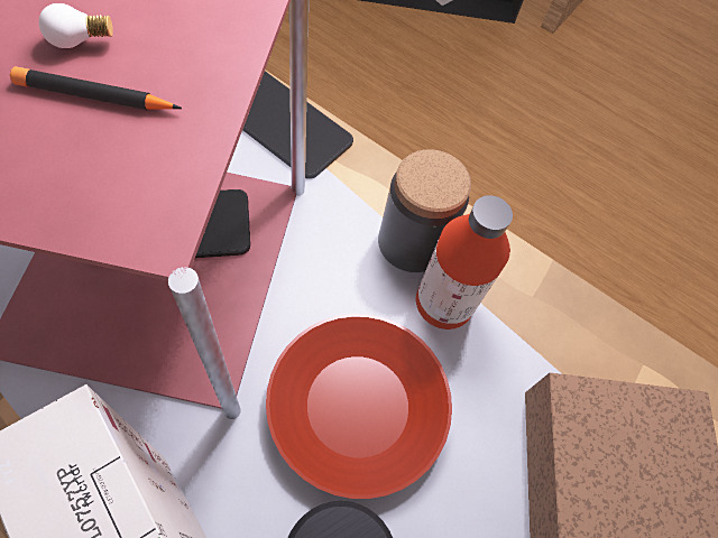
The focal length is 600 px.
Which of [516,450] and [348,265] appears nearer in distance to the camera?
[516,450]

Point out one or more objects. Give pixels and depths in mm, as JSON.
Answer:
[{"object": "bottle", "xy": [465, 263], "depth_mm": 470}, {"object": "jar", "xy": [422, 207], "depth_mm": 500}, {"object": "pen", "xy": [88, 90], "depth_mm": 331}, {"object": "bulb", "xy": [71, 26], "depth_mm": 338}]

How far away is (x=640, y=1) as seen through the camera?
214.7cm

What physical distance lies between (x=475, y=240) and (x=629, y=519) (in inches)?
9.40

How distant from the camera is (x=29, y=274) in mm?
555

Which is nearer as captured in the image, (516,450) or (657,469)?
(657,469)

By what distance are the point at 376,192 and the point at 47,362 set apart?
352 millimetres

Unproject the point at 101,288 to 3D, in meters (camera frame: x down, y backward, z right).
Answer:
(0.018, -0.555, -0.238)

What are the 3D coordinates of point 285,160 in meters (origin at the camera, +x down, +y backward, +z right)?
(-0.116, -0.640, -0.078)

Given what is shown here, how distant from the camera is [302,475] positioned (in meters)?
0.479

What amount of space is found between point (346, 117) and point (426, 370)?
4.444 ft

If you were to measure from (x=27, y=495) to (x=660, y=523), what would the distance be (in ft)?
1.394

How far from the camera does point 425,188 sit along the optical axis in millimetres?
507

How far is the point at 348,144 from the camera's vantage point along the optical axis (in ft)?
2.152

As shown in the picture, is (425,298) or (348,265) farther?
(348,265)

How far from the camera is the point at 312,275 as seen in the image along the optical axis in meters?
0.587

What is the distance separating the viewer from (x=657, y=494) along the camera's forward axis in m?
0.459

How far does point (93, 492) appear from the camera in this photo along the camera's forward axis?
0.286 metres
